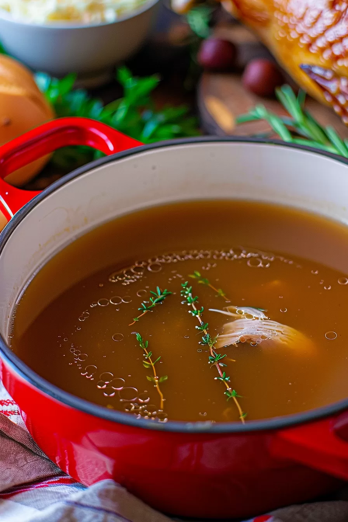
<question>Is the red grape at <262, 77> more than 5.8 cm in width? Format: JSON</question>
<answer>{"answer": false}</answer>
